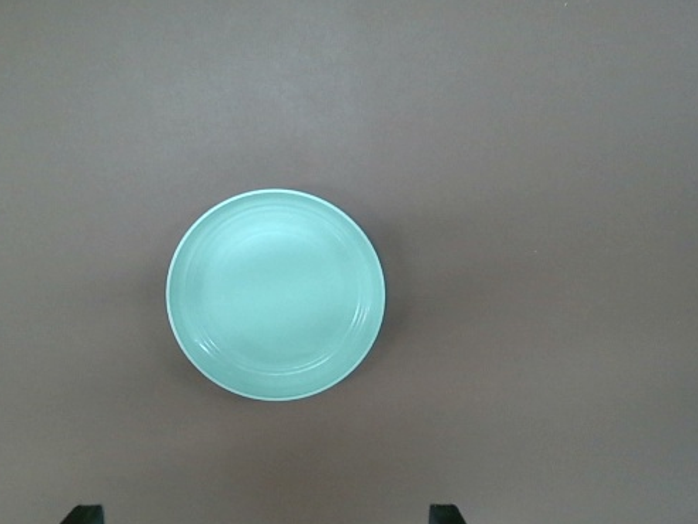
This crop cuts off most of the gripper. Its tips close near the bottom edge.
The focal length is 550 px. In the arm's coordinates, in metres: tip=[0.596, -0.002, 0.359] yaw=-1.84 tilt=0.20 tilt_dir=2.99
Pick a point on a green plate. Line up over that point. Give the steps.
Green plate: at (275, 281)
Spot straight below the gripper: (281, 264)
Gap right in the image ≈ -0.006 m
Gap up in the image ≈ -0.016 m
Image right, in the arm's axes = (cos(yaw), sin(yaw)) = (cos(-1.84), sin(-1.84)) = (-0.266, -0.964)
Image up, in the arm's axes = (-sin(yaw), cos(yaw)) = (0.964, -0.266)
Move = gap right · image right + gap up · image up = -0.006 · (-0.266, -0.964) + (-0.016) · (0.964, -0.266) = (-0.014, 0.010) m
New position = tip + move = (0.596, -0.002) + (-0.014, 0.010) = (0.582, 0.008) m
Distance to move = √((-0.014)² + 0.010²) = 0.017 m
Lined up before the move (within 0.02 m)? 0.017 < 0.02, so yes
